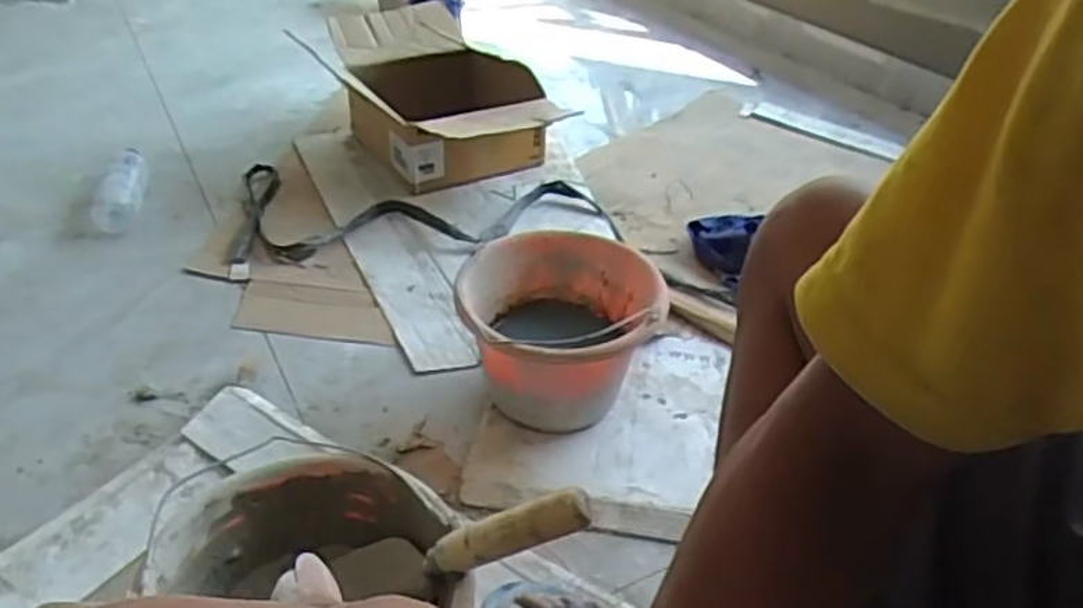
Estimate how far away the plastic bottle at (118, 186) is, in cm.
133.8
